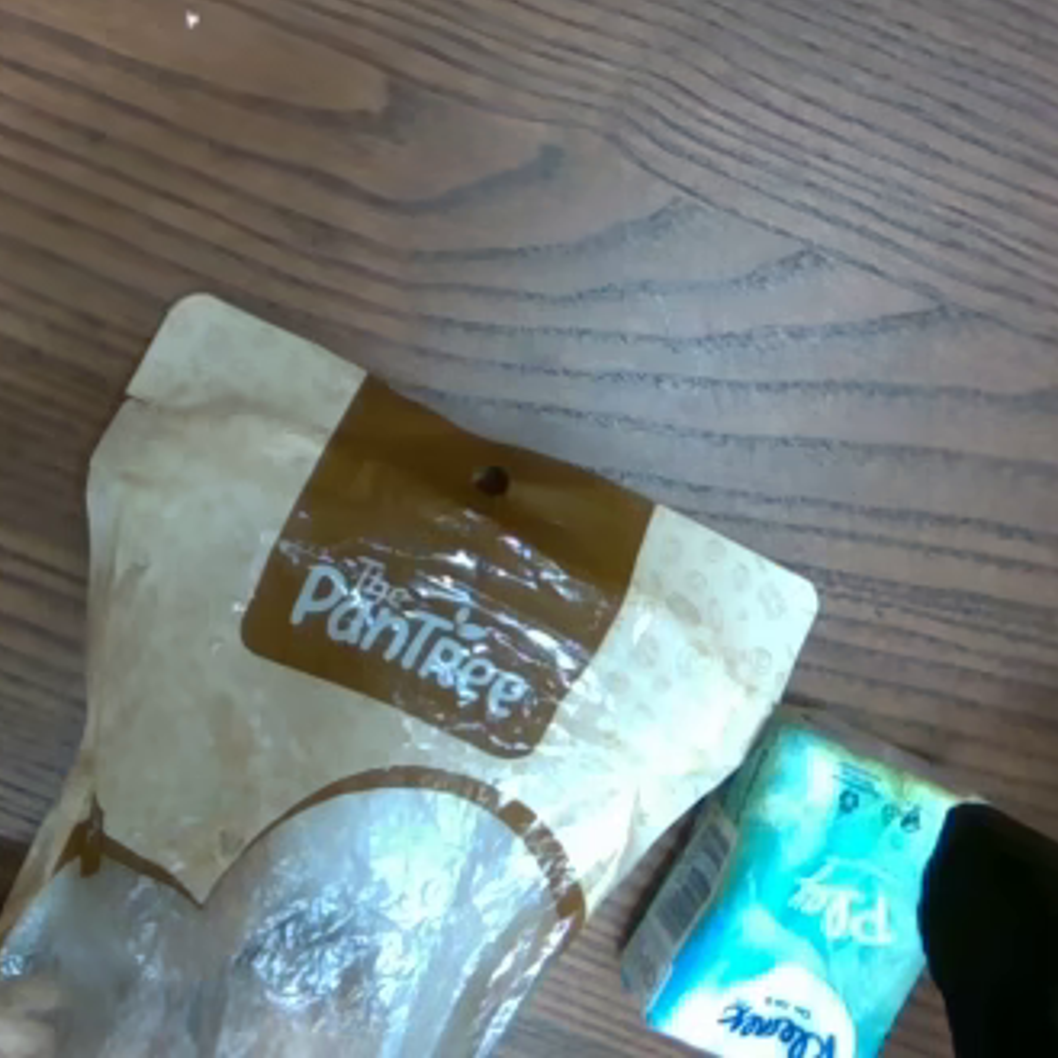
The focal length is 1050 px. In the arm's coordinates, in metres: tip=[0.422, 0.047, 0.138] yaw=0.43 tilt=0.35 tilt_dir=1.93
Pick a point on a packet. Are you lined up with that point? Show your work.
Packet: pixel (438, 657)
Spot straight below the gripper: (396, 588)
Error right in the image ≈ 0.009 m
Error up in the image ≈ -0.015 m
Image right, in the arm's axes = (cos(yaw), sin(yaw)) = (cos(0.43), sin(0.43)) = (0.909, 0.417)
Image up, in the arm's axes = (-sin(yaw), cos(yaw)) = (-0.417, 0.909)
Move = error right × image right + error up × image up = 0.009 × (0.909, 0.417) + (-0.015) × (-0.417, 0.909) = (0.014, -0.010) m
New position = tip + move = (0.422, 0.047) + (0.014, -0.010) = (0.436, 0.037) m
Distance to move = √(0.014² + (-0.010)²) = 0.017 m
Lined up (within 0.02 m)? 0.017 < 0.02, so yes
